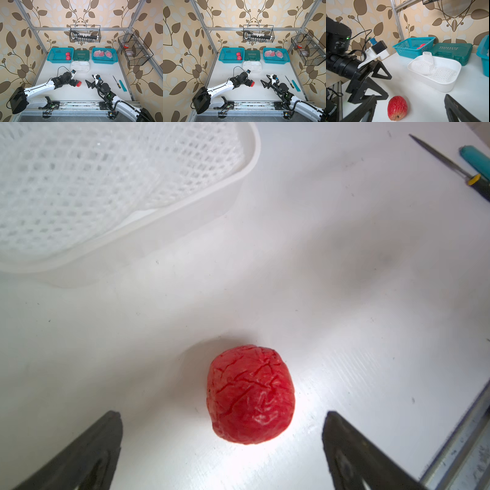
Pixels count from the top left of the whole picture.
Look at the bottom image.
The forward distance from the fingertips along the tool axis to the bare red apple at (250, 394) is four centimetres.
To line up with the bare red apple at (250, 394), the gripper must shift right.
